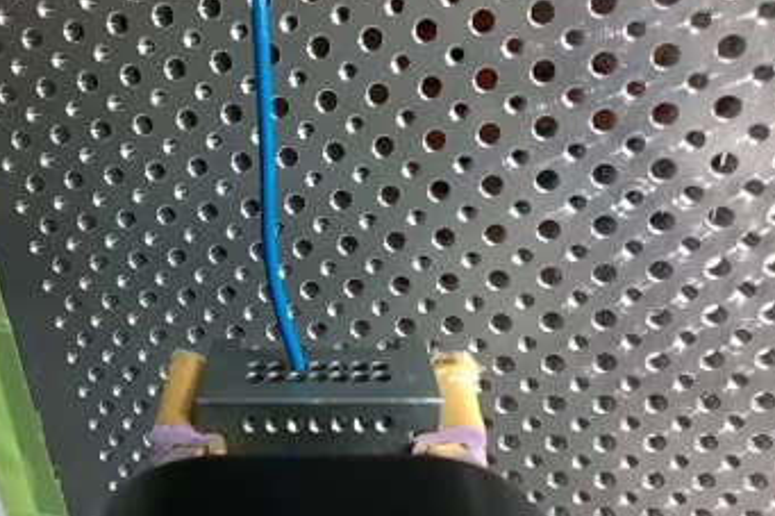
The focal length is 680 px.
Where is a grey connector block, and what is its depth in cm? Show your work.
Location: (351, 408)
Edges: (196, 397), (442, 397)
Apparent span = 442 - 196 = 246 px
Actual span ≈ 4.0 cm
Depth = focal length · actual span / apparent span = 680 · 4.0 / 246 = 11.1 cm
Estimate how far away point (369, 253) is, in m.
0.290
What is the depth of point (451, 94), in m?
0.257
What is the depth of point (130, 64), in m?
0.280
